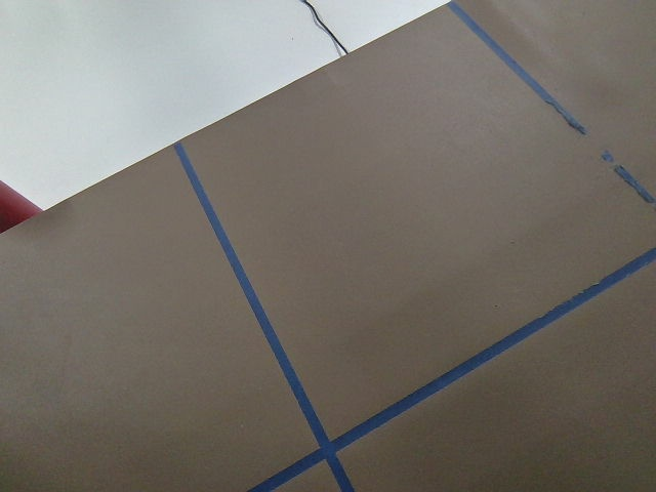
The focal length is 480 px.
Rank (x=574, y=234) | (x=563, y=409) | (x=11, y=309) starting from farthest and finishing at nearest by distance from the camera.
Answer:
(x=11, y=309) → (x=574, y=234) → (x=563, y=409)

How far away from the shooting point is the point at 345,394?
447mm

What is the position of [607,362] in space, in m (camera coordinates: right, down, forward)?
(0.251, 0.102, 0.429)

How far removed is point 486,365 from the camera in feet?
1.448

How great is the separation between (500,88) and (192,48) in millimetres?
517

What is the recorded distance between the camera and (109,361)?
490 mm

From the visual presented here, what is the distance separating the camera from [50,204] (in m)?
0.711

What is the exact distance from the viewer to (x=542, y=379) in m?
0.430

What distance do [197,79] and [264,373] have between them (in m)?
0.525

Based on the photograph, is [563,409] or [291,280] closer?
[563,409]

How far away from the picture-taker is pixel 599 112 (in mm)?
532

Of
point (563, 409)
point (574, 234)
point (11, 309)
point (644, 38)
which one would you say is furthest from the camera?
point (644, 38)

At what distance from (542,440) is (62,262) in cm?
52.9

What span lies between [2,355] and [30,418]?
8.2 centimetres

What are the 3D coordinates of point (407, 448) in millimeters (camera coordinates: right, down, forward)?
(70, 177, 422)

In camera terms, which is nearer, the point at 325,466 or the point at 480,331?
the point at 325,466

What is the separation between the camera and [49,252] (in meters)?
0.552

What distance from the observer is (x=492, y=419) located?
1.385 ft

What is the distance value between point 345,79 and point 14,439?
0.538 metres

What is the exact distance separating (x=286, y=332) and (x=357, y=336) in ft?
0.233

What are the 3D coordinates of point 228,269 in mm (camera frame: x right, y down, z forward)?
(-109, 22, 515)

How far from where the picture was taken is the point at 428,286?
0.478 metres

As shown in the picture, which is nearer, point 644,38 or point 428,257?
point 428,257
